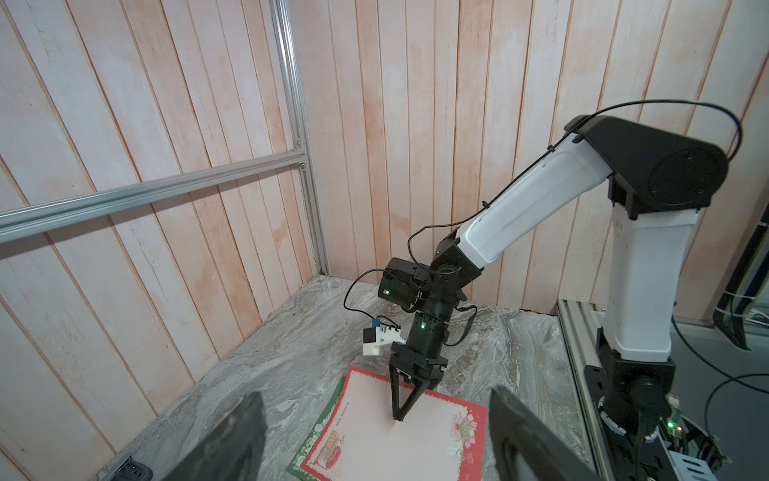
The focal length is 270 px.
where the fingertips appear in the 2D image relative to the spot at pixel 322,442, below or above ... above
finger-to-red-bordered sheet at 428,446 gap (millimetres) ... 405
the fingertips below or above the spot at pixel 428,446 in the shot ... above
